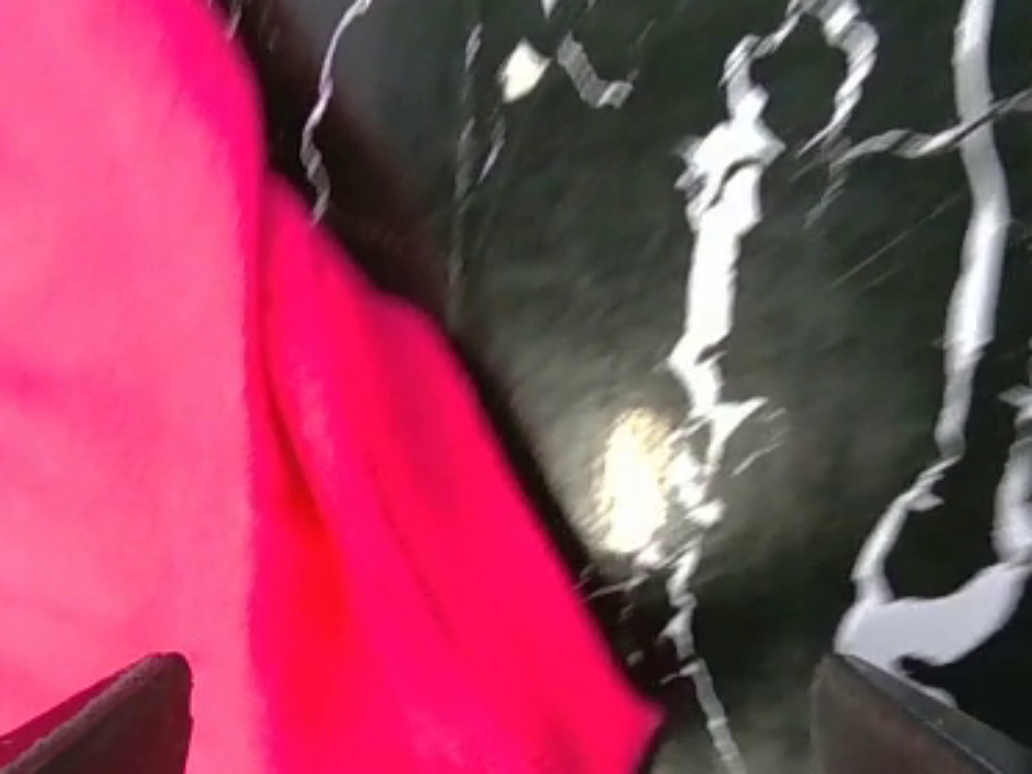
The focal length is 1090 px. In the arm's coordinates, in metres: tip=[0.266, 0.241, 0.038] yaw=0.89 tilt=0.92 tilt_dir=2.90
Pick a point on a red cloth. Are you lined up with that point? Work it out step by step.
Red cloth: pixel (9, 398)
Where the gripper would land, going straight down: (542, 667)
Offset right in the picture: about -0.101 m
Offset up in the picture: about 0.044 m
Picture right, in the arm's axes = (cos(yaw), sin(yaw)) = (cos(0.89), sin(0.89)) = (0.629, 0.777)
Picture up, in the arm's axes = (-sin(yaw), cos(yaw)) = (-0.777, 0.629)
Move = offset right * picture right + offset up * picture up = -0.101 * (0.629, 0.777) + 0.044 * (-0.777, 0.629) = (-0.098, -0.051) m
New position = tip + move = (0.266, 0.241) + (-0.098, -0.051) = (0.168, 0.190) m
Length of the move = sqrt((-0.098)^2 + (-0.051)^2) = 0.110 m
Lined up (within 0.02 m)? 0.110 >= 0.02, so no
